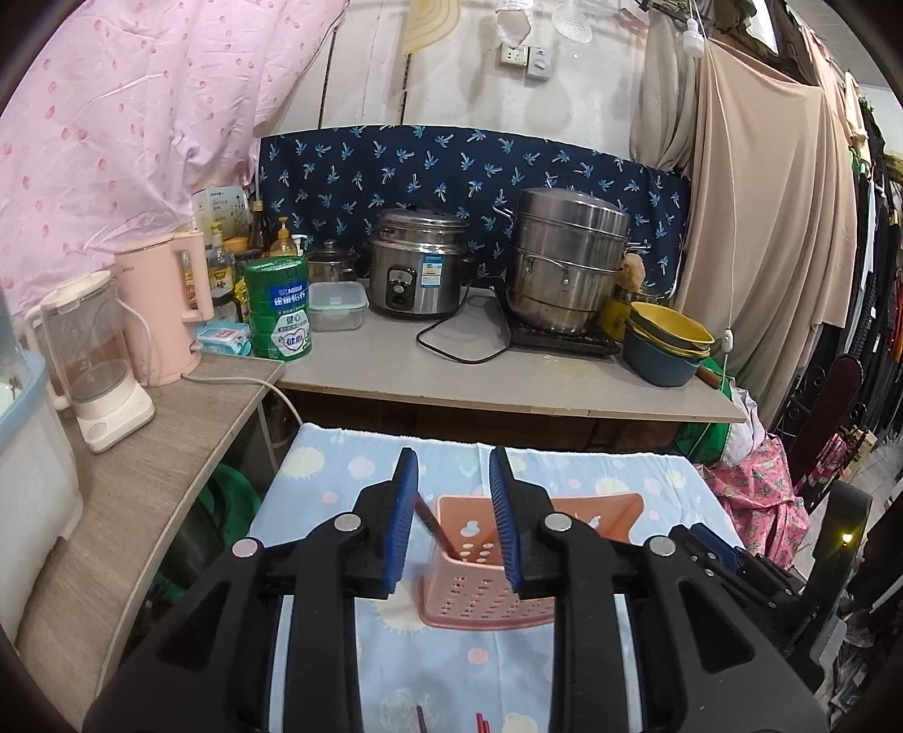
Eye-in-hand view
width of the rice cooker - 23.9 cm
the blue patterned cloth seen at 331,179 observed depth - 93.6 cm
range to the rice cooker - 78.0 cm
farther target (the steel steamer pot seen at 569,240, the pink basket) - the steel steamer pot
